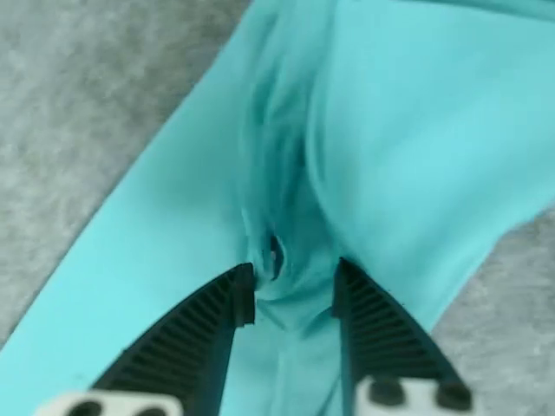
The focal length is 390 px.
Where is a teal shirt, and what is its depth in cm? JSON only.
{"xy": [417, 146], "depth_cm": 12.4}
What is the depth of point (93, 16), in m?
0.141
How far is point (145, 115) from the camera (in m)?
0.147
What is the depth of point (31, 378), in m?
0.180
